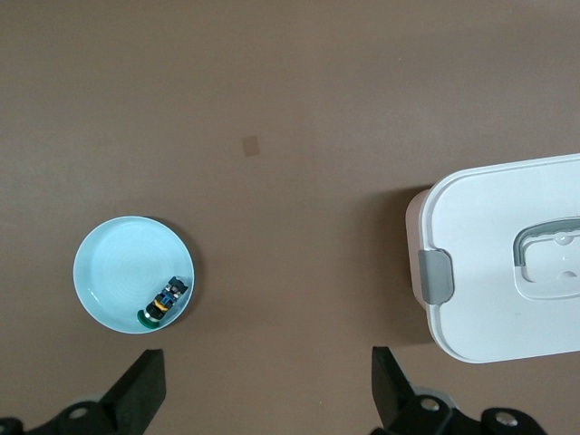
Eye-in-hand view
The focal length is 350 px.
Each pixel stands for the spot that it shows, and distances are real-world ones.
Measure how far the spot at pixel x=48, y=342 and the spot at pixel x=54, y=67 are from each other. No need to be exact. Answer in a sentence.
Between the spot at pixel x=48, y=342 and the spot at pixel x=54, y=67, the distance is 43 centimeters.
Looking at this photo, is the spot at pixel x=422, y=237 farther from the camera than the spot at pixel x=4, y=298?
nope
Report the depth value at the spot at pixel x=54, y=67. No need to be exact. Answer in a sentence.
Relative to the camera, the spot at pixel x=54, y=67 sits at a depth of 53 centimeters.
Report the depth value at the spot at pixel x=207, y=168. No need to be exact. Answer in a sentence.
The distance from the camera to the spot at pixel x=207, y=168 is 55 centimeters.
